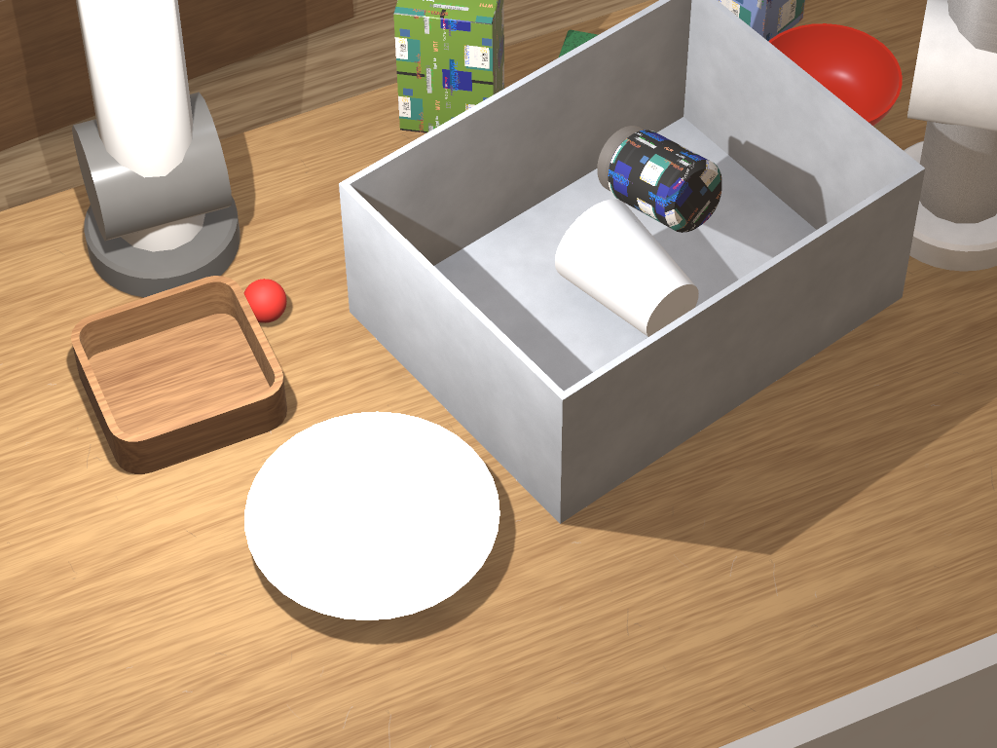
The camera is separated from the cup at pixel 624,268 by 2.22 meters.
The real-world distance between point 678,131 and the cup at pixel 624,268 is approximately 0.25 meters.
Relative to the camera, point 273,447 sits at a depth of 2.20 meters.
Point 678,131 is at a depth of 2.43 meters.
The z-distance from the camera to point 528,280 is 2.31 meters.
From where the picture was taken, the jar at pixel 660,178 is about 2.20 meters away.
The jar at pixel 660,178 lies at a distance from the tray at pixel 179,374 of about 0.46 meters.
